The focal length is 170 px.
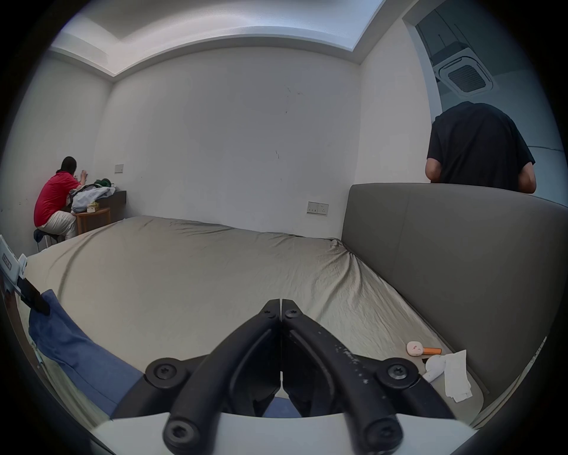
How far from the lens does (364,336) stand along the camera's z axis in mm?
393

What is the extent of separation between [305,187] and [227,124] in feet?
2.856

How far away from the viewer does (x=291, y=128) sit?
123.4 cm

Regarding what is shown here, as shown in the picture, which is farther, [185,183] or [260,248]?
[185,183]

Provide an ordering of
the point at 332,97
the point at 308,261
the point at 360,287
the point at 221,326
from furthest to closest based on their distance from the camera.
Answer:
1. the point at 332,97
2. the point at 308,261
3. the point at 360,287
4. the point at 221,326

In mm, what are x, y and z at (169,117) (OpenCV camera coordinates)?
(-1104, -1063, 1141)

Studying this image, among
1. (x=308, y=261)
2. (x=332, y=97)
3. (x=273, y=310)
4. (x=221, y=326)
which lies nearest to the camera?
(x=273, y=310)

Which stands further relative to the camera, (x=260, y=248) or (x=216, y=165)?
(x=216, y=165)

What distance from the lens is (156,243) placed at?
79.6cm

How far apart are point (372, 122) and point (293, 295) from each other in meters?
1.319

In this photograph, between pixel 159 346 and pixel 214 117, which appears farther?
pixel 214 117

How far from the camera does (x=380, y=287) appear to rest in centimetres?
67.7

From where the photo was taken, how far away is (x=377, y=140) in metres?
0.980

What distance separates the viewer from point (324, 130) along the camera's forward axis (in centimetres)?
124.3

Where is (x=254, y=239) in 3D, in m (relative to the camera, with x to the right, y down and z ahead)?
(-0.209, 0.079, 1.160)

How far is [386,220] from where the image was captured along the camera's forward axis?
767mm

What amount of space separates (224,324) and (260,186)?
43.98 inches

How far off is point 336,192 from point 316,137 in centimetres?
50.3

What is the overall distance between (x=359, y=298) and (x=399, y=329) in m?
0.214

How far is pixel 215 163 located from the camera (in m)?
1.276

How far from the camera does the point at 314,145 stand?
127.2 centimetres

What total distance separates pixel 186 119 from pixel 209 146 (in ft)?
1.342

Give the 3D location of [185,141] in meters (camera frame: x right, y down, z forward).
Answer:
(-0.884, -0.779, 1.212)
